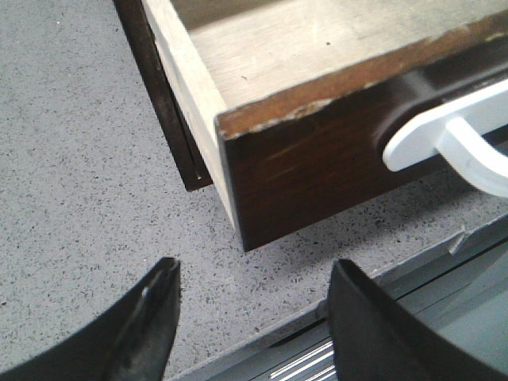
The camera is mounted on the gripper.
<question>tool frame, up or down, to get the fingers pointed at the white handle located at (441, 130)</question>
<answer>Up.</answer>
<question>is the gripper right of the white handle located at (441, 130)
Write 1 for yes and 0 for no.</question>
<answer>0</answer>
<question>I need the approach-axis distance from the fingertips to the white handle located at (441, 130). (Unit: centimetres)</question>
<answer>Roughly 3.5 centimetres.</answer>
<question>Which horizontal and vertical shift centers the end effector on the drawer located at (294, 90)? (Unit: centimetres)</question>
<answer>1.1 centimetres to the right / 5.6 centimetres up.</answer>
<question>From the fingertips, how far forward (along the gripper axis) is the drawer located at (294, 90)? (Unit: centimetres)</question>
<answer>Roughly 0.9 centimetres.</answer>
